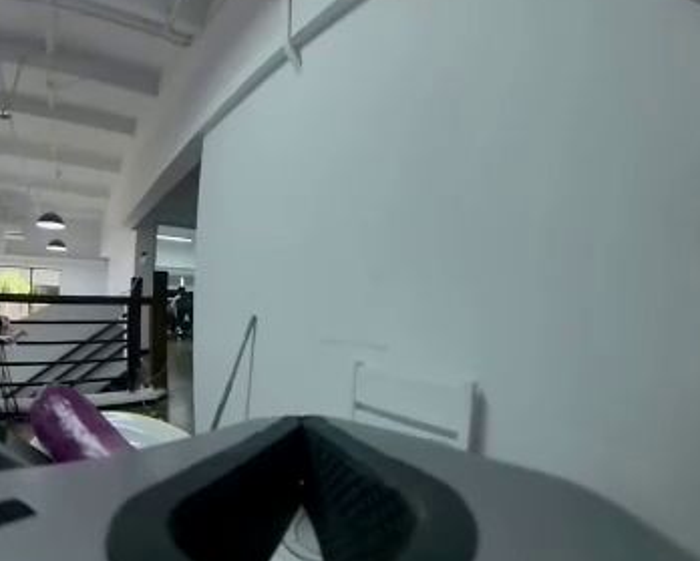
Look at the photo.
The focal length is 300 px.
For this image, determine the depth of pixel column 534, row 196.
About 58.9 cm.
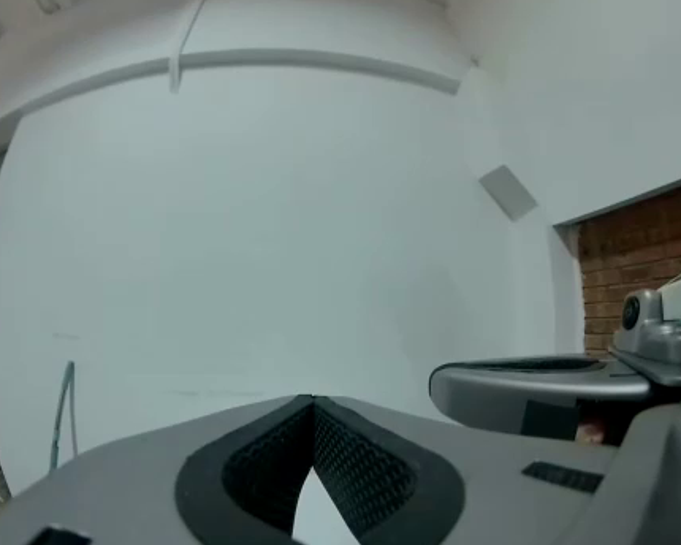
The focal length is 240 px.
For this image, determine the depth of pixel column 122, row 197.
About 59.5 cm.
